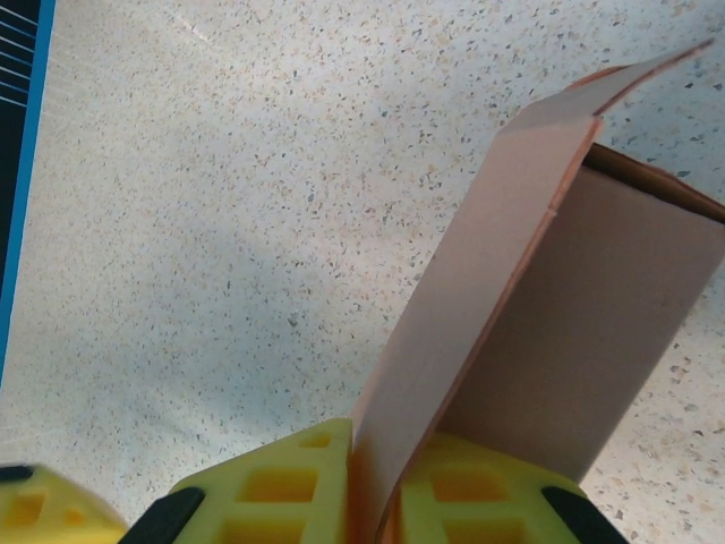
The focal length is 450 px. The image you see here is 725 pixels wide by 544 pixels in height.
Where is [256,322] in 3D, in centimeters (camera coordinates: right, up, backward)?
(-6.7, -2.8, -27.6)

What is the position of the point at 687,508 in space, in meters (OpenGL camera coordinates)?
(0.108, -0.078, -0.148)

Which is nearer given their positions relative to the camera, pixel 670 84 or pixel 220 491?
pixel 220 491

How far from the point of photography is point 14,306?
1.710ft

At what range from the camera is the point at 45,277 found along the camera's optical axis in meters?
0.474

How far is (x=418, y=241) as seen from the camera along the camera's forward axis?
0.708 ft

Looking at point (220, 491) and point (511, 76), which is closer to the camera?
point (220, 491)

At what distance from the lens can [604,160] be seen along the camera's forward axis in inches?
3.18

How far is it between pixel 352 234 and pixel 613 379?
16.8 cm

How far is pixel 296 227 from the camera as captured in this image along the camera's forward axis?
26.4cm

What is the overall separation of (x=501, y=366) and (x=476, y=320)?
1.17 inches

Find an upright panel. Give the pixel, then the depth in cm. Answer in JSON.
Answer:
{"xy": [476, 295], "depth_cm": 6.5}

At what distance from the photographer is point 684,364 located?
0.497 feet

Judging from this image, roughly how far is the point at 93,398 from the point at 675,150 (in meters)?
0.448

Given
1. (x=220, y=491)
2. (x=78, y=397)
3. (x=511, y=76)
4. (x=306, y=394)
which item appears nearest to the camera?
(x=220, y=491)

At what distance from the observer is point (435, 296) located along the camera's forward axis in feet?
0.264

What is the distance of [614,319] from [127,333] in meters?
0.374

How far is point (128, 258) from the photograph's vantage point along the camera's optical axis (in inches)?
14.77
